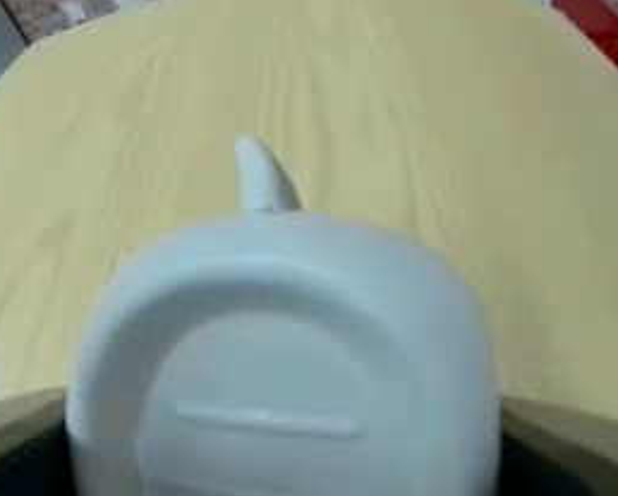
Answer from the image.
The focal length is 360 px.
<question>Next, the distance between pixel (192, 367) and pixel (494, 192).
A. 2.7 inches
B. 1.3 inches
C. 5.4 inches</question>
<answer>C</answer>
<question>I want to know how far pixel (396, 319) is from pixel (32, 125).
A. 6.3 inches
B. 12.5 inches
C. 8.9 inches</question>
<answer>B</answer>
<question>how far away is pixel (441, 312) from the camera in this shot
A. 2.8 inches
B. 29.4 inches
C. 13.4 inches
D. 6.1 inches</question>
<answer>A</answer>
